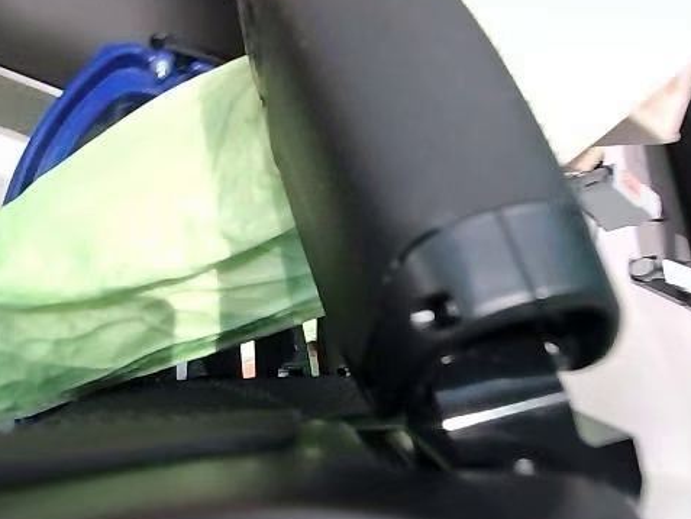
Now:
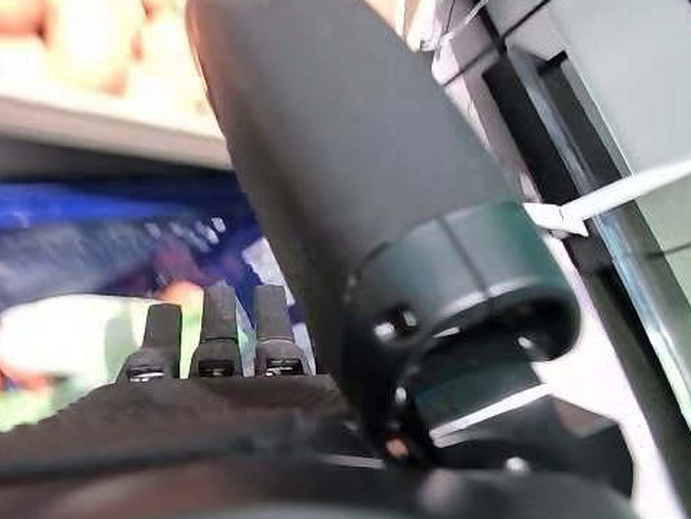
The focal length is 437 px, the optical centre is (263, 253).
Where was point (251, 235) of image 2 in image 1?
hidden
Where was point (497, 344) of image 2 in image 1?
on the gripper
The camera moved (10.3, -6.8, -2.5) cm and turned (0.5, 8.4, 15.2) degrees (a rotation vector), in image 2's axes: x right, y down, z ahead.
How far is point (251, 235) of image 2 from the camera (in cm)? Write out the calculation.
In image 1: hidden, so can't triangulate
Depth ≈ 53.2 cm
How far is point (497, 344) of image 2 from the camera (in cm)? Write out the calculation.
In image 1: it moves with the camera, so can't triangulate
Depth ≈ 5.6 cm
